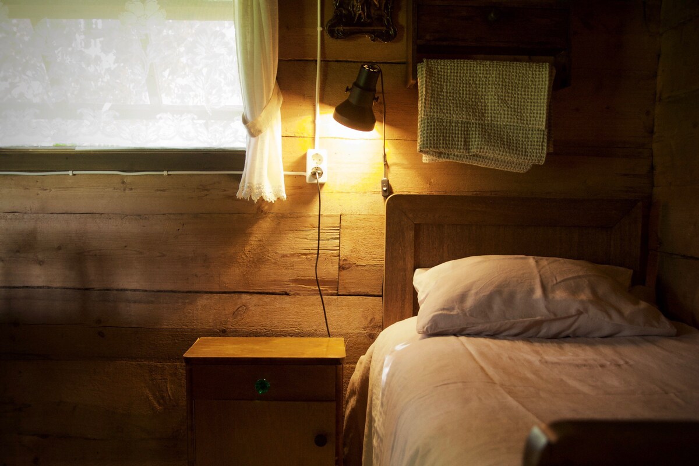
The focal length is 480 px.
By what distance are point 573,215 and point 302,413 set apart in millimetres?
1123

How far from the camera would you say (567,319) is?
131cm

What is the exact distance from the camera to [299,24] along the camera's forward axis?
1.67m

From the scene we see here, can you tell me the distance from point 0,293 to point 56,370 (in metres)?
0.34

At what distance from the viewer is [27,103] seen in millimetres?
1645

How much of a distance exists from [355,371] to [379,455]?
18.5 inches

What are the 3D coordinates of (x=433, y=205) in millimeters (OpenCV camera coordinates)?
(291, -96, 1670)

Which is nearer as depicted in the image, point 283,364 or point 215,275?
point 283,364

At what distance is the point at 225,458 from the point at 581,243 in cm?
135

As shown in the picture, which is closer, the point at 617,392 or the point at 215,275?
the point at 617,392

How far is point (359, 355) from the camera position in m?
1.74

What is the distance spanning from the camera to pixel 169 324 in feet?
5.66

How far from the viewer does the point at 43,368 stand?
1731mm

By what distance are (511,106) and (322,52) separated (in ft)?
2.18

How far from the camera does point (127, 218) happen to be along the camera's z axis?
1.71 meters

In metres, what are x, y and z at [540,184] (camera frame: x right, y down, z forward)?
(0.68, -0.17, 1.73)

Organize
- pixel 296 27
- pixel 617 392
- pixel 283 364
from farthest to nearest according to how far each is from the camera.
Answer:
pixel 296 27 > pixel 283 364 > pixel 617 392

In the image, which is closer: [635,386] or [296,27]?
[635,386]

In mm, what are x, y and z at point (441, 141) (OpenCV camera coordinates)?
(294, -292, 1550)

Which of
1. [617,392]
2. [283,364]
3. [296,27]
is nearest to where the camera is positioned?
[617,392]

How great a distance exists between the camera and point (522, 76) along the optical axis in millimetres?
1548

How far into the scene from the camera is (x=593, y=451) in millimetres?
471

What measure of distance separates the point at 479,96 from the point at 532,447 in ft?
4.27
